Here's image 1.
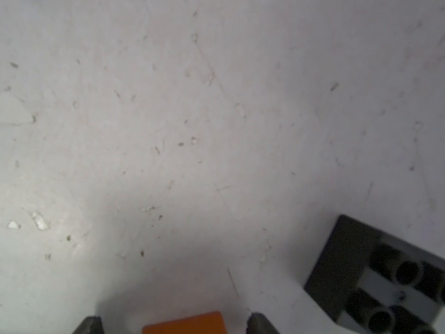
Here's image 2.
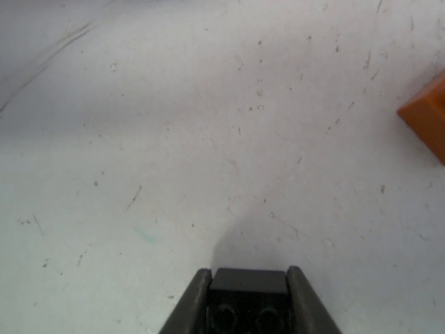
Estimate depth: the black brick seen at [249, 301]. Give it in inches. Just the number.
3.2
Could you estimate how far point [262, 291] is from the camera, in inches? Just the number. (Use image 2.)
3.2
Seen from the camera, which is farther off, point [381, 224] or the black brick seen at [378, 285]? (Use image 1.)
point [381, 224]
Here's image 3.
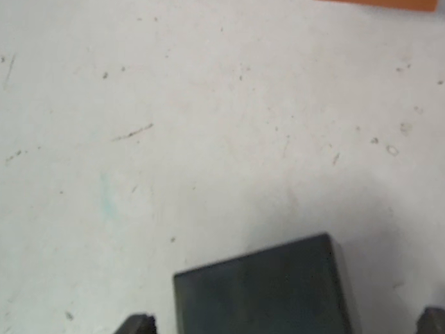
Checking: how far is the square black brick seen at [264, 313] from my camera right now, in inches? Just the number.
3.4
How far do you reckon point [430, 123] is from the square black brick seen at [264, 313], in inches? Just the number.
2.5
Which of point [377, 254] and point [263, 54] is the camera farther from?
point [263, 54]
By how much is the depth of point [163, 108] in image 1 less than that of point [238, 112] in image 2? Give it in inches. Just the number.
0.8
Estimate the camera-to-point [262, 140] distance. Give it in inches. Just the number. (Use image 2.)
4.1
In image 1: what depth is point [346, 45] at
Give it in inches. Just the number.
3.9
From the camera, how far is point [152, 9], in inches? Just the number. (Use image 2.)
4.7
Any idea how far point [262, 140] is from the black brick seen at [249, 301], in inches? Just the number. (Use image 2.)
2.5
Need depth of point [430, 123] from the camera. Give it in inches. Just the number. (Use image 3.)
4.3
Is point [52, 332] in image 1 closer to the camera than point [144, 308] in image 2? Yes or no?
yes
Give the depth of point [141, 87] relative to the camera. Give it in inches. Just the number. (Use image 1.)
3.3
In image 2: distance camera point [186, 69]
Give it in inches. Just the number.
4.5
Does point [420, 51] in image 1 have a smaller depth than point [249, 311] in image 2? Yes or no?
no
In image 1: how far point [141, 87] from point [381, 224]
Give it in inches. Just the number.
4.0
